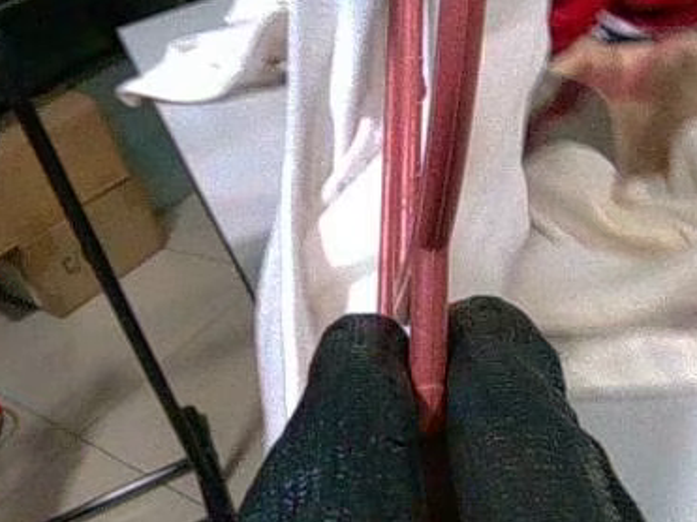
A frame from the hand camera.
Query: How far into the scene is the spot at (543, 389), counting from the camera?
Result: Approx. 0.075 m.
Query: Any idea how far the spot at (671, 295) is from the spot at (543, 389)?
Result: Approx. 0.159 m.
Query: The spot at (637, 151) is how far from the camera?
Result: Approx. 0.307 m.
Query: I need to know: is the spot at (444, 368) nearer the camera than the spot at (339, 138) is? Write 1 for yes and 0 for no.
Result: 1
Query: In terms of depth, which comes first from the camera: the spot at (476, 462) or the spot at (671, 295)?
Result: The spot at (476, 462).
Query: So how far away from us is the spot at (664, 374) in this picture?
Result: Approx. 0.208 m.
